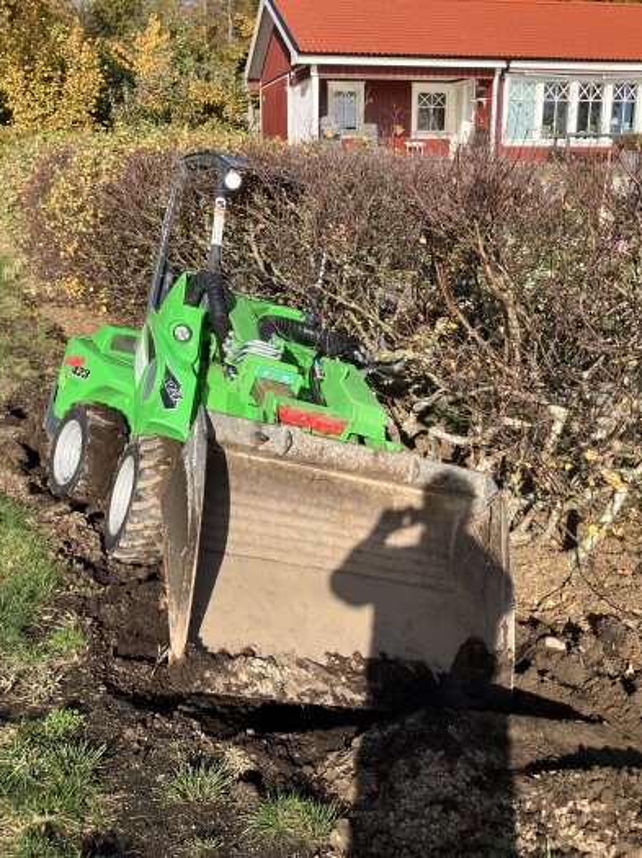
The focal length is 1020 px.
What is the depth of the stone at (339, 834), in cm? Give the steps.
Opposite edges: (340, 818), (340, 855)
Real size ≈ 12.0 cm
Size in pixels = 855 − 818 = 37 px
Depth = focal length × real size / size in pixels = 1020 × 12.0 / 37 = 330.8 cm
